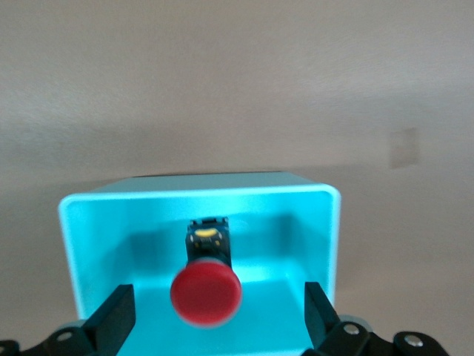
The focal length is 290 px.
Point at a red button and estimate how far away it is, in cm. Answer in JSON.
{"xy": [206, 289], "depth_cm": 14.9}
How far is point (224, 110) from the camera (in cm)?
20.5
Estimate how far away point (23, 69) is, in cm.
18.9
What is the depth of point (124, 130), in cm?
20.3
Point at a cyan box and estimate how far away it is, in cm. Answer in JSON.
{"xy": [124, 228], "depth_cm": 21.2}
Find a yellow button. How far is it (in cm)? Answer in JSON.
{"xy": [203, 233], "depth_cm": 17.4}
